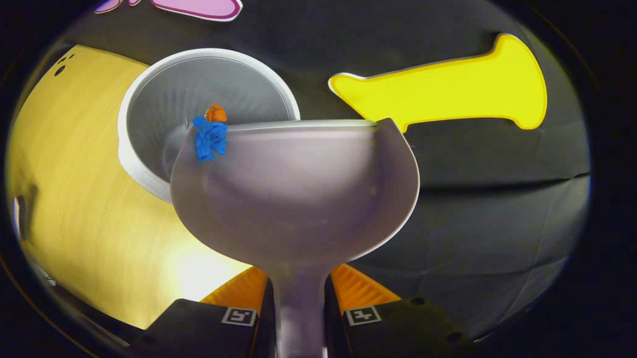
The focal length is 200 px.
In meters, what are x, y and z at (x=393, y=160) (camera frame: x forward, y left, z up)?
(0.174, -0.071, 0.019)

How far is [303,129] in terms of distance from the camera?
177 millimetres

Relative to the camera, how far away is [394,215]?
14.3 centimetres

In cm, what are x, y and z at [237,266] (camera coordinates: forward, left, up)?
(34.8, 16.6, -21.0)

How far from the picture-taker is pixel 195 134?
15.9 centimetres

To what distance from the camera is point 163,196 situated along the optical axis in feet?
0.422

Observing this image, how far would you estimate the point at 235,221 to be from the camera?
0.155 metres

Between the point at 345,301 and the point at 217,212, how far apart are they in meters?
0.132

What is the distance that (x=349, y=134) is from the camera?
18.2cm

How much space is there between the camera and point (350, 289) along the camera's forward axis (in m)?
0.095

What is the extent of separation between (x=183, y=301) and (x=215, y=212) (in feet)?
0.342

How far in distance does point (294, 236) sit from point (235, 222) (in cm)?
5.2

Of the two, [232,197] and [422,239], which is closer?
[232,197]

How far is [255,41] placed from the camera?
16.8cm

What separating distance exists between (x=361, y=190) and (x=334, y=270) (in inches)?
3.49

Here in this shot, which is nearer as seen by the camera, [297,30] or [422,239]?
[297,30]

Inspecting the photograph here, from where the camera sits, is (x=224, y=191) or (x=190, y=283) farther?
(x=190, y=283)
